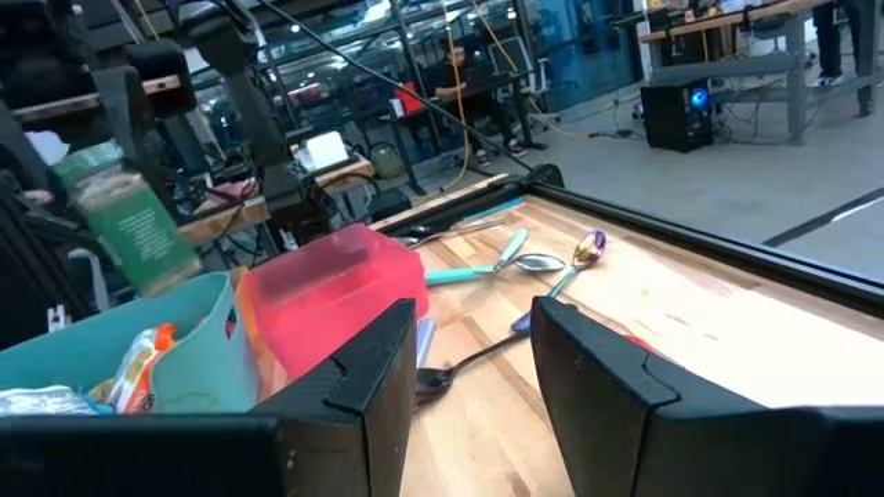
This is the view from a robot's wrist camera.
jaw tip to the green packet distance = 297 mm
